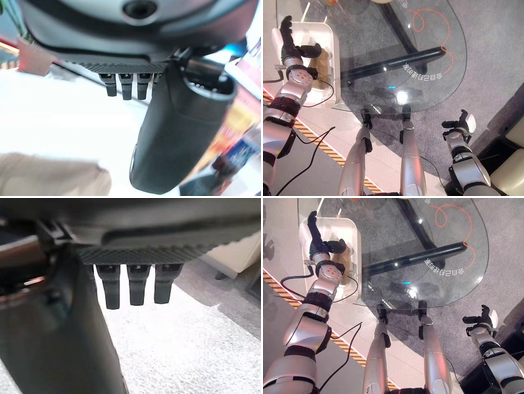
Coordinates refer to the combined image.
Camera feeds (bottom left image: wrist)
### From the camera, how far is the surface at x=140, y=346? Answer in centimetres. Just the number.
55.6

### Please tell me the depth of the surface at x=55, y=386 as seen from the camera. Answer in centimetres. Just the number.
6.7

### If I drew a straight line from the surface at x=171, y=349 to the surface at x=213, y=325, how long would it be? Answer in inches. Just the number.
6.9

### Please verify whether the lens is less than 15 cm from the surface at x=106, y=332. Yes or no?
Yes

